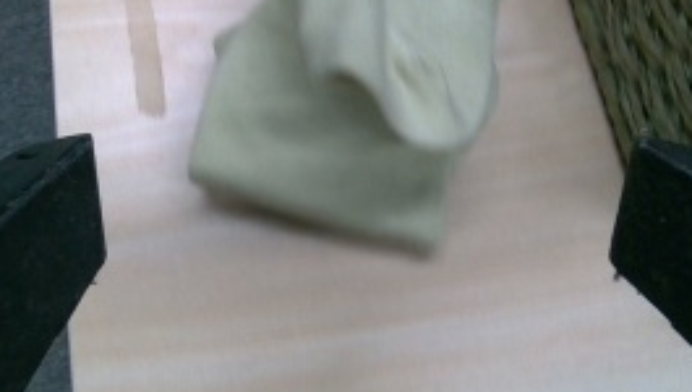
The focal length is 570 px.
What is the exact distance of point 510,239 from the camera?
19.1 centimetres

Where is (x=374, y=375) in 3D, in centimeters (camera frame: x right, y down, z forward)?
(0.8, 5.5, 17.9)

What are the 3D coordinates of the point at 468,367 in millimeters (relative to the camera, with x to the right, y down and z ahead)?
(38, 53, 182)

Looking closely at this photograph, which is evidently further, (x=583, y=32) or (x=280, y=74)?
(x=583, y=32)

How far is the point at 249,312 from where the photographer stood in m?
0.179

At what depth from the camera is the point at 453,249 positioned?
18.8 centimetres

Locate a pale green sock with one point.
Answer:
(359,69)

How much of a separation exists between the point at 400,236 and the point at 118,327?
0.305ft

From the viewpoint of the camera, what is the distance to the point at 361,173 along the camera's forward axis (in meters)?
0.179

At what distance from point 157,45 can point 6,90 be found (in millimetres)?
787

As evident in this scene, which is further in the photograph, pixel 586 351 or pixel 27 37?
pixel 27 37

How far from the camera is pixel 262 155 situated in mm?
177

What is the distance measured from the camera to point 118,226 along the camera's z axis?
0.181m

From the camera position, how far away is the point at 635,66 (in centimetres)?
18.1

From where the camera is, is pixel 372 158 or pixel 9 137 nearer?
pixel 372 158

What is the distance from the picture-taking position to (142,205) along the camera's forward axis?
18.3 centimetres

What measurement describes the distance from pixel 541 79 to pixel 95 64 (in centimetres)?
15.7

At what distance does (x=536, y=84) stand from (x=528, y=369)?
0.096 metres
